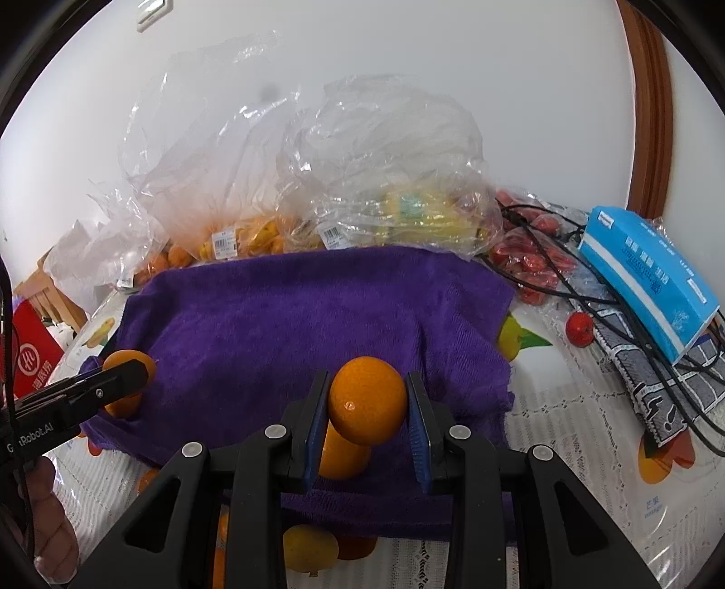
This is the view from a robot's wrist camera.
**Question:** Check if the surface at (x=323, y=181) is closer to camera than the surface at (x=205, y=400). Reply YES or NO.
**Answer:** NO

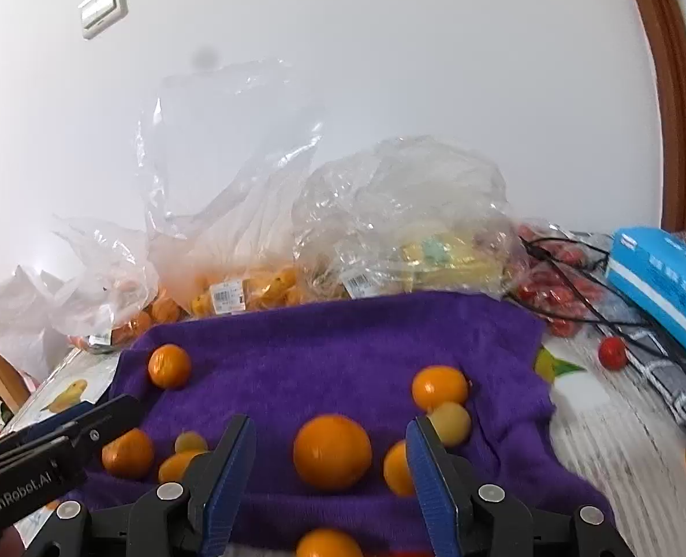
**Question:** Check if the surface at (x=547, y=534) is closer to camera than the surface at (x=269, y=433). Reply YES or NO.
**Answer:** YES

